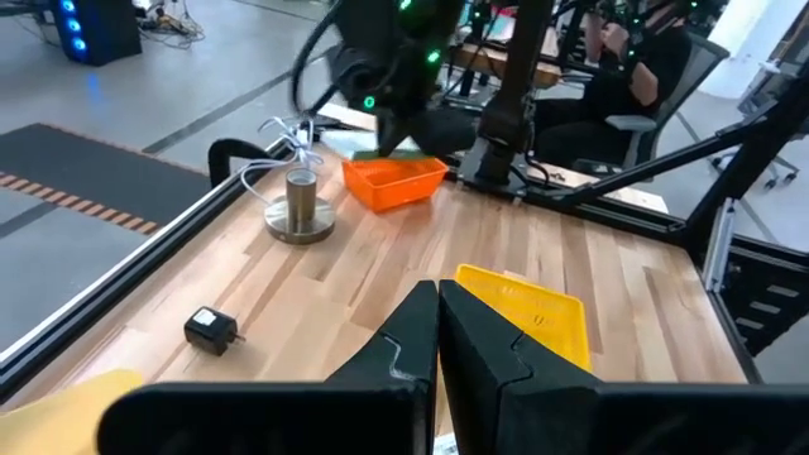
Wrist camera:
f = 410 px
<question>Work out how far left or right the small yellow bin at (x=540, y=310) is from the claw.
1. 6.1in left
2. 6.1in right</question>
<answer>2.</answer>
<question>The white sticker at (x=204, y=316) left of the gripper?
1. Yes
2. No</question>
<answer>1.</answer>
<question>Determine the axial distance between the fingertips and the white sticker at (x=204, y=316).
1. 6.5in
2. 10.3in
3. 4.1in</question>
<answer>2.</answer>
<question>how far forward along the gripper's axis is the small yellow bin at (x=540, y=310) relative to the finger tips
1. 27.9in
2. 13.8in</question>
<answer>2.</answer>
